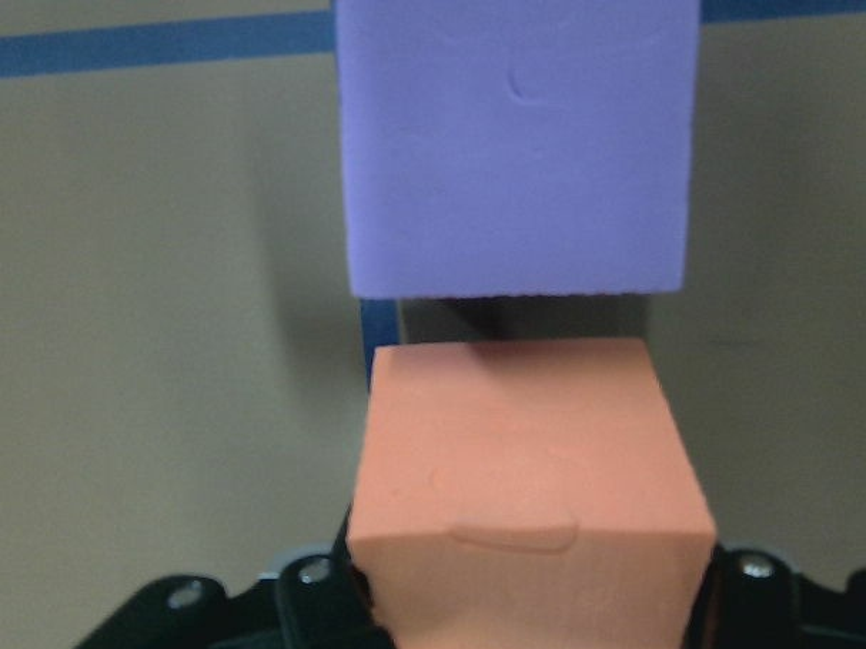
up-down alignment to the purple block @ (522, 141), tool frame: up by 3.2 inches
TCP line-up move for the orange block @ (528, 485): right by 0.0 inches, then up by 0.8 inches
